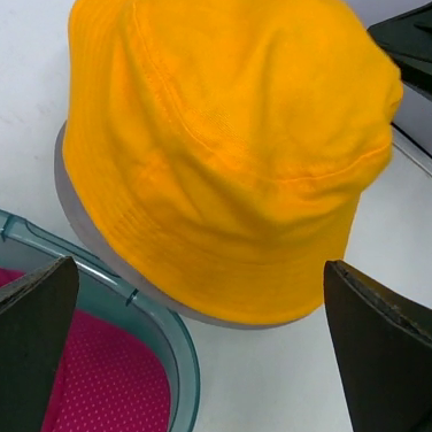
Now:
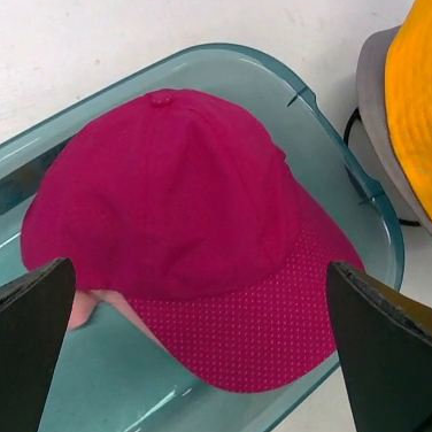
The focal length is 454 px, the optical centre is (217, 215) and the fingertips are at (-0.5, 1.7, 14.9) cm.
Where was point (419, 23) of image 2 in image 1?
[77, 116]
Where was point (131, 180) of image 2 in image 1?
out of view
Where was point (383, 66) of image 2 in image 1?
[65, 169]
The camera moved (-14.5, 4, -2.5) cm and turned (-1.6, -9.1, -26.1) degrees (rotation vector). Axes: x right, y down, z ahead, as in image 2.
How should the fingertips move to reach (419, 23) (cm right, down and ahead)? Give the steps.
Match in image 1: (77, 116)
Lens distortion: small
Without the rotation = (77, 116) rotated by (1.6, 9.1, 26.1) degrees = (208, 71)
Disparity in x = 208 - 419 = -211 px
Pixels from centre = 208 - 217 = -9 px
Depth = (focal length × move right - pixels from centre × move ahead) / disparity = (454 × (-14.5) - (-9) × (-2.5)) / (-211) = (-6583 - 22.5) / (-211) = -6605.5 / (-211) = 31.3 cm
Right of the camera ≈ 14.2 cm
Down from the camera ≈ -13.4 cm
From the fingertips = (right, down, depth) - fingertips = (14.2, -13.4, 31.3) - (-0.5, 1.7, 14.9) = (14.7, -15.1, 16.4) cm
Between the fingers? no
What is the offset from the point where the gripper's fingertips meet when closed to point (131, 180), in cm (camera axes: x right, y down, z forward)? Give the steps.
Match in image 1: out of view, so can't triangulate
Depth ≈ 27.1 cm
Right of the camera = (x - centre x) × depth / focal length = (131 - 217) × 27.1 / 454 = -5.1 cm
Down from the camera = (y - centre y) × depth / focal length = (180 - 215) × 27.1 / 454 = -2.1 cm
From the fingertips = (right, down, depth) - fingertips = (-5.1, -2.1, 27.1) - (-0.5, 1.7, 14.9) = (-4.6, -3.8, 12.2) cm
Between the fingers? no
